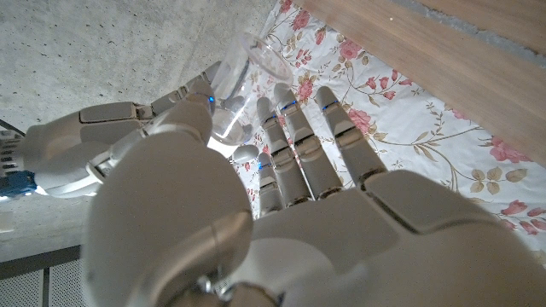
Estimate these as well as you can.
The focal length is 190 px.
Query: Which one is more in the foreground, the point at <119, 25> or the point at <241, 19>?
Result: point at <119, 25>
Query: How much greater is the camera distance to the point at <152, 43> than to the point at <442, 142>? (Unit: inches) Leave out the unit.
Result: 9.6
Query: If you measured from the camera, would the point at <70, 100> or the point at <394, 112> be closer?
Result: point at <394, 112>
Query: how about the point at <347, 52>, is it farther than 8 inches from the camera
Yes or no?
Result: yes
